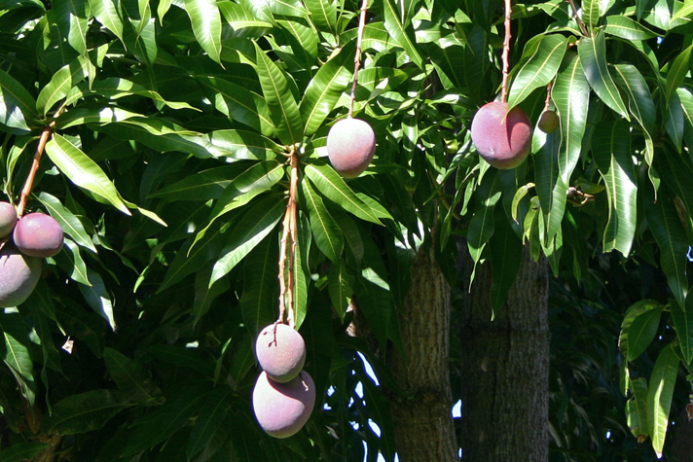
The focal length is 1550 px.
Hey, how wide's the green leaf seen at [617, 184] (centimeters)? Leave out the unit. 4.6
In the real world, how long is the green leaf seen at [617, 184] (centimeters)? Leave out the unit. 19.0
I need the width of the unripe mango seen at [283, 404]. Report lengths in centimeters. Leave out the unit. 8.9
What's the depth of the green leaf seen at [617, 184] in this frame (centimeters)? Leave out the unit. 219.1
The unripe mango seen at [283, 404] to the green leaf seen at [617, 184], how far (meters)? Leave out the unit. 0.568
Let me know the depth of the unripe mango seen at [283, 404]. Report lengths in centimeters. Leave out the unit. 203.1
